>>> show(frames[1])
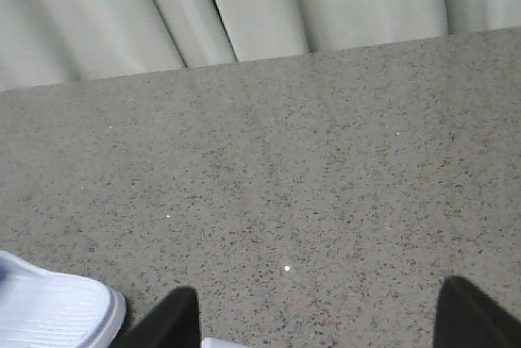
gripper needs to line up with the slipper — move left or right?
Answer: Left
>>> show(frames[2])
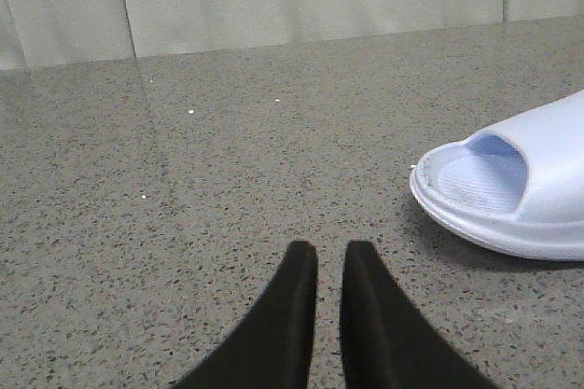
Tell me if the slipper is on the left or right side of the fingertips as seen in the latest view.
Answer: Right
